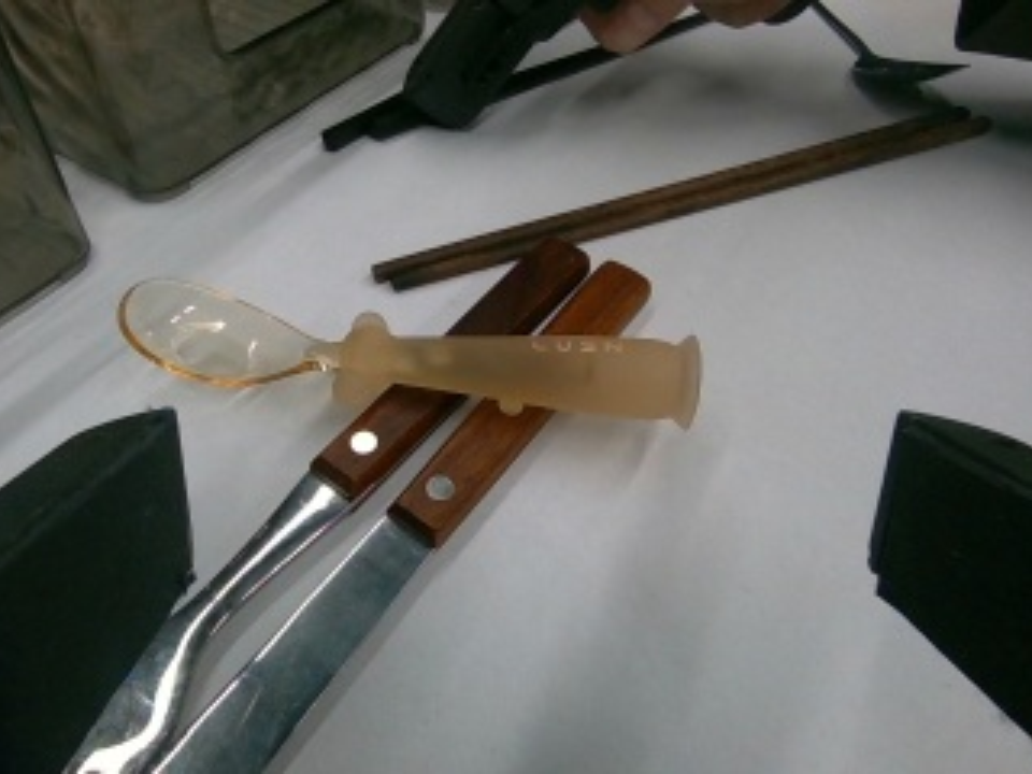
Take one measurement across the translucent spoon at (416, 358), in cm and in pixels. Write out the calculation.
Actual size ≈ 12.6 cm
Opposite edges: (121, 327), (698, 389)
Apparent size = √((698 − 121)² + (389 − 327)²) = 580 px
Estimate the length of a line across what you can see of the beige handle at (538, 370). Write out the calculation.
Actual size ≈ 8.2 cm
Opposite edges: (323, 356), (697, 382)
Apparent size = √((697 − 323)² + (382 − 356)²) = 375 px
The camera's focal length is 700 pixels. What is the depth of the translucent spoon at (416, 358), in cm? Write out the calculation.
Depth = focal length × actual size ÷ apparent size = 700 × 12.6 ÷ 580 = 15.2 cm
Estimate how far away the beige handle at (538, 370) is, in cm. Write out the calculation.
Depth = focal length × actual size ÷ apparent size = 700 × 8.2 ÷ 375 = 15.3 cm
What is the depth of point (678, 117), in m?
0.265
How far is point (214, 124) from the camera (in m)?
0.214
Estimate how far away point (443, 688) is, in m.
0.130
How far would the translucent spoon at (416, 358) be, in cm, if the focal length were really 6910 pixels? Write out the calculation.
Depth = focal length × actual size ÷ apparent size = 6910 × 12.6 ÷ 580 = 150.1 cm
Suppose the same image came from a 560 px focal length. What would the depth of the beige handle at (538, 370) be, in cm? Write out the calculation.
Depth = focal length × actual size ÷ apparent size = 560 × 8.2 ÷ 375 = 12.2 cm
